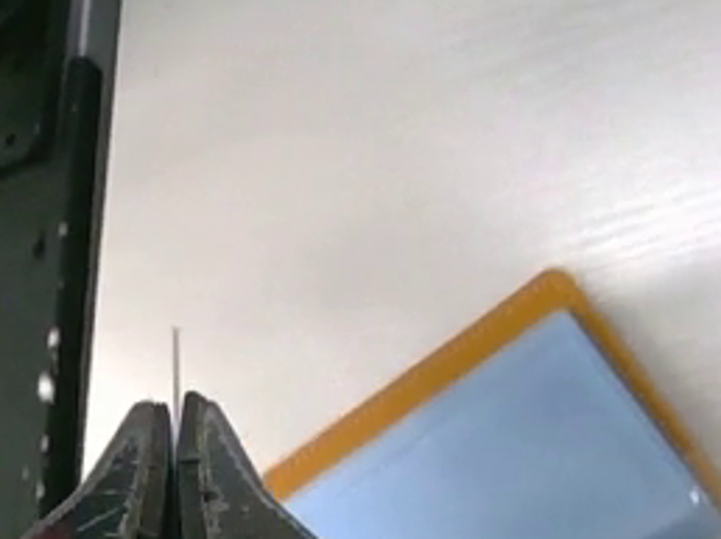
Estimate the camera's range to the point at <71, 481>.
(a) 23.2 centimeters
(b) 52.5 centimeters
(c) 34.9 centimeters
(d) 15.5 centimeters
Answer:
c
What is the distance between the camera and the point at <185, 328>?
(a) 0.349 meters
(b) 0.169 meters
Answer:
a
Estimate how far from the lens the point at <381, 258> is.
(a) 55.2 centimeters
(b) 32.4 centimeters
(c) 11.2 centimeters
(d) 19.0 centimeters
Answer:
b
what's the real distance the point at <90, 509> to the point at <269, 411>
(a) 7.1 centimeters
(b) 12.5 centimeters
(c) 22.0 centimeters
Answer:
c
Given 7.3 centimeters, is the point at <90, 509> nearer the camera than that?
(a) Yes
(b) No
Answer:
b
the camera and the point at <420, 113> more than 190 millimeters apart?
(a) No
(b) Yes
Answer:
b
